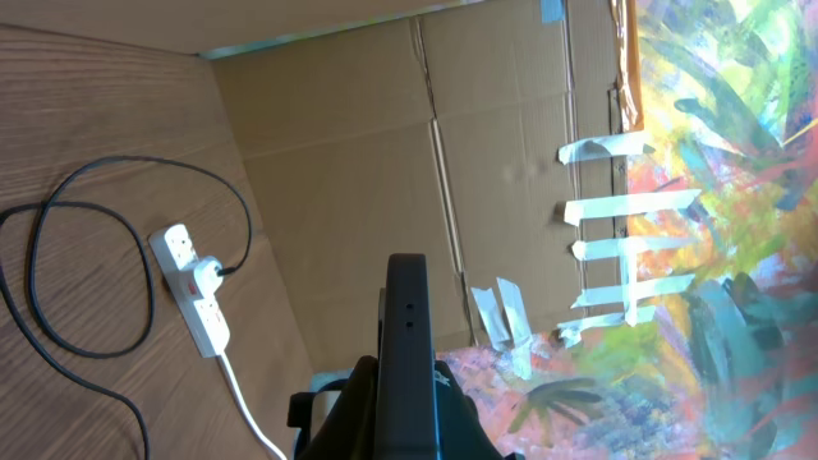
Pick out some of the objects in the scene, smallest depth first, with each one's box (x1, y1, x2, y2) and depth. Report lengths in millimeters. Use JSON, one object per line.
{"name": "white power plug", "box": [150, 224, 230, 358], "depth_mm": 569}
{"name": "brown cardboard sheet", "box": [215, 19, 470, 371], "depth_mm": 919}
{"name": "light blue tape strip", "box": [559, 132, 647, 165], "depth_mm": 932}
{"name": "light blue tape strip", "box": [564, 189, 702, 226], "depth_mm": 984}
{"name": "light blue tape strip", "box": [571, 236, 695, 261], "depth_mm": 1018}
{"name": "light blue tape strip", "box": [620, 254, 639, 326], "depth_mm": 1034}
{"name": "light blue tape strip", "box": [497, 277, 532, 346], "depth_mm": 1057}
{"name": "light blue tape strip", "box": [571, 275, 695, 308], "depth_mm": 1058}
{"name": "light blue tape strip", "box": [470, 288, 511, 350], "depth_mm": 1070}
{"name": "light blue tape strip", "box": [557, 305, 656, 348], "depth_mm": 1101}
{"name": "light blue tape strip", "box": [510, 340, 533, 379], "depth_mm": 1123}
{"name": "colorful painted panel", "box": [442, 0, 818, 459], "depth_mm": 1144}

